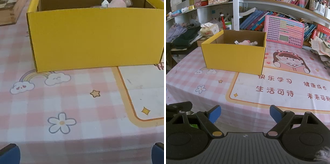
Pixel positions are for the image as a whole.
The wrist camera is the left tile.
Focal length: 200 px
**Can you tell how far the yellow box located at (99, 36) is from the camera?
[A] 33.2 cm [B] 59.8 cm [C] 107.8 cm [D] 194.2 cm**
[A]

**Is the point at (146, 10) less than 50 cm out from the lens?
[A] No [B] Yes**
[B]

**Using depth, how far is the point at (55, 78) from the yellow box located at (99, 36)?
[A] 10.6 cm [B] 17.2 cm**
[A]

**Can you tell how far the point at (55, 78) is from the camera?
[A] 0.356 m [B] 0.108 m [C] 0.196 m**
[A]

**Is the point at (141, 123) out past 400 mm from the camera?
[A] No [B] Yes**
[A]

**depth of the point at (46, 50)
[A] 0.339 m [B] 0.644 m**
[A]

